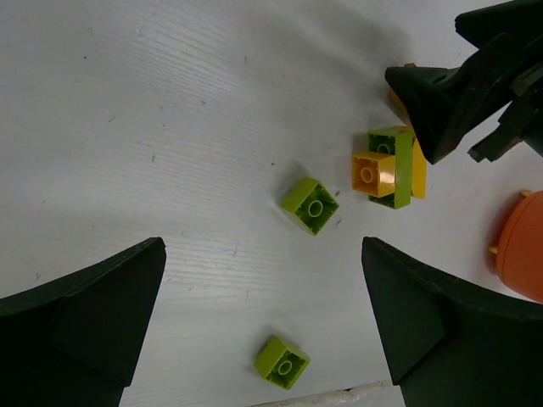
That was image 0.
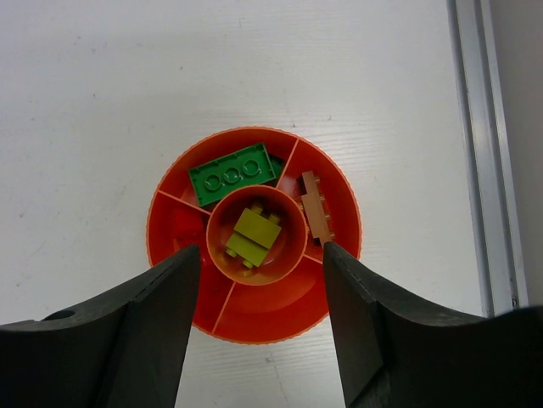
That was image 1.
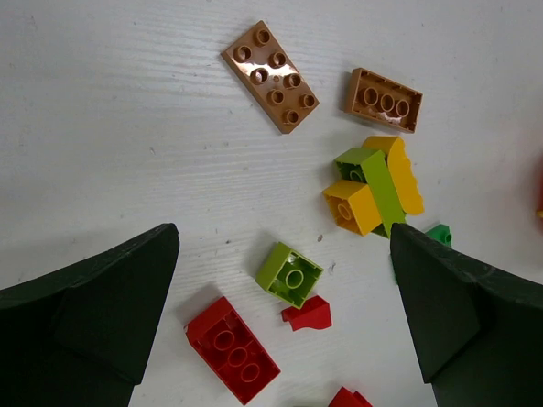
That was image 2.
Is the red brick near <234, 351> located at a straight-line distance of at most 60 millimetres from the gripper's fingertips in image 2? Nope.
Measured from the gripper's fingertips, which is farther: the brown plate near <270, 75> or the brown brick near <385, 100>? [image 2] brown brick
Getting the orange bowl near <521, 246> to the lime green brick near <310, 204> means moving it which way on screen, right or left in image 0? left
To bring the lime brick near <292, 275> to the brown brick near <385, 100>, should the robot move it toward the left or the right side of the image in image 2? right
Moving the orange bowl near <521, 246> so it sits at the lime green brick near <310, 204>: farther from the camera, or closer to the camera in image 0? closer
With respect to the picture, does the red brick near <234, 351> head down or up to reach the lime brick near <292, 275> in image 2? up
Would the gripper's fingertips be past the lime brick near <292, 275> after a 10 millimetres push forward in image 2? Nope.
